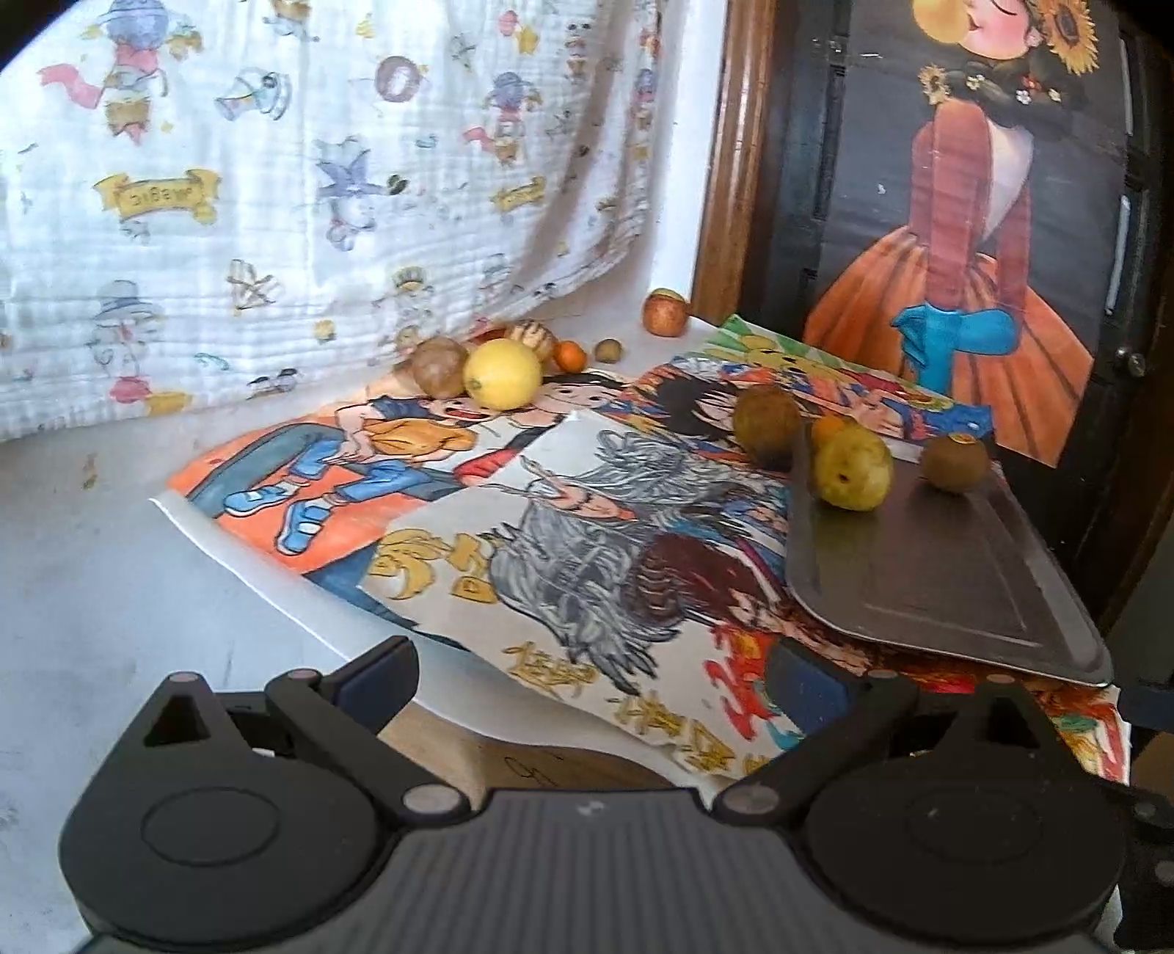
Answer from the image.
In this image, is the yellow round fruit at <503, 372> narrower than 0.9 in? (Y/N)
N
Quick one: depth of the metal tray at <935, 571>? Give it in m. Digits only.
0.270
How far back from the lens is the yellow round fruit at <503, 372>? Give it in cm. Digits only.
37.1
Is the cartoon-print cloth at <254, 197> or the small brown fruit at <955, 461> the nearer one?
cartoon-print cloth
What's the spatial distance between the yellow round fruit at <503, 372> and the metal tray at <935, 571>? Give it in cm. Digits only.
31.1
